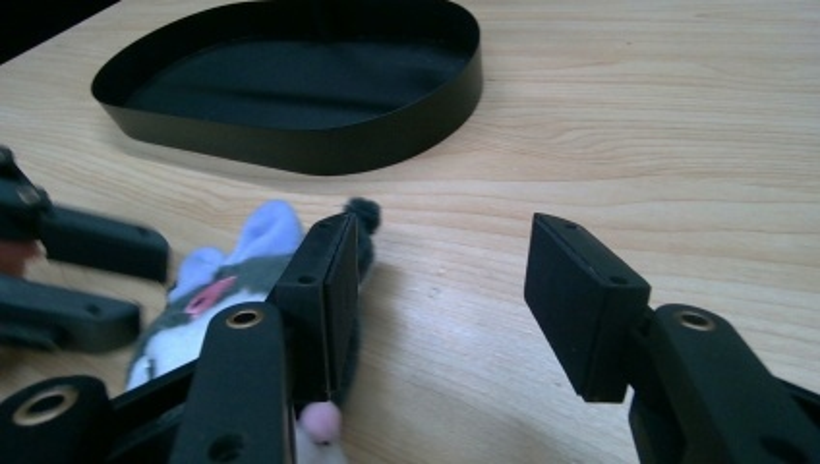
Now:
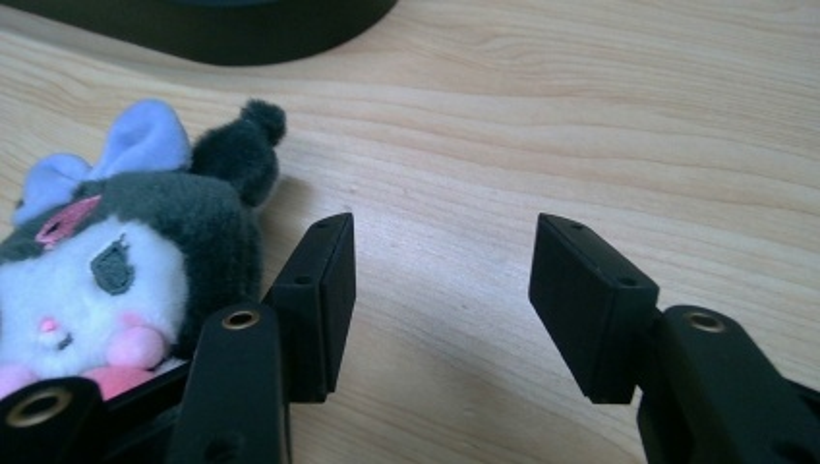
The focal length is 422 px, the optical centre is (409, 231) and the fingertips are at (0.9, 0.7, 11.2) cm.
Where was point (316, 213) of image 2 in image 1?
[406, 296]
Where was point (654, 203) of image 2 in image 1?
[762, 274]
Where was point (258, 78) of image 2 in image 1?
[356, 183]
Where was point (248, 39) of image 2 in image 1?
[349, 152]
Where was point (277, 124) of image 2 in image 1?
[374, 216]
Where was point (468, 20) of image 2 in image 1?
[540, 119]
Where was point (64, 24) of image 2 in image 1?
[209, 155]
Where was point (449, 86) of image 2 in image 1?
[526, 176]
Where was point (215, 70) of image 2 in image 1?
[321, 179]
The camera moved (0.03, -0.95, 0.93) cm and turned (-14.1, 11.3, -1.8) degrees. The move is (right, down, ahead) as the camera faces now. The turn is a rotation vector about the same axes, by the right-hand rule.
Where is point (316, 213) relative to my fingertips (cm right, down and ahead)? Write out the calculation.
In image 1: (406, 296)
Lens distortion: small
Without the rotation = (406, 296) rotated by (14.1, -11.3, 1.8) degrees = (321, 190)
Shift in y = 190 - 213 = -23 px
Pixels from centre = 190 - 231 = -41 px
Depth = (focal length · move down - pixels from centre · move ahead) / shift = (422 · (-0.95) - (-41) · 0.93) / (-23) = (-400.9 - (-38.13)) / (-23) = -362.77 / (-23) = 15.8 cm
Right of the camera = (x - centre x) · depth / focal length = (316 - 409) · 15.8 / 422 = -3.5 cm
Down from the camera = (y - centre y) · depth / focal length = (213 - 231) · 15.8 / 422 = -0.7 cm
Offset = (right, down, depth) - fingertips = (-3.5, -0.7, 15.8) - (0.9, 0.7, 11.2) = (-4.4, -1.4, 4.6) cm
Between the fingers? no
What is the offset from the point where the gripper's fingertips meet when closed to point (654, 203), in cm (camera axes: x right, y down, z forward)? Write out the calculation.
In image 1: (762, 274)
Lens distortion: small
Without the rotation = (762, 274) rotated by (14.1, -11.3, 1.8) degrees = (640, 179)
Shift in y = 179 - 203 = -24 px
Pixels from centre = 179 - 231 = -52 px
Depth = (focal length · move down - pixels from centre · move ahead) / shift = (422 · (-0.95) - (-52) · 0.93) / (-24) = (-400.9 - (-48.36)) / (-24) = -352.54 / (-24) = 14.7 cm
Right of the camera = (x - centre x) · depth / focal length = (654 - 409) · 14.7 / 422 = 8.5 cm
Down from the camera = (y - centre y) · depth / focal length = (203 - 231) · 14.7 / 422 = -1.0 cm
Offset = (right, down, depth) - fingertips = (8.5, -1.0, 14.7) - (0.9, 0.7, 11.2) = (7.6, -1.7, 3.5) cm
Between the fingers? no
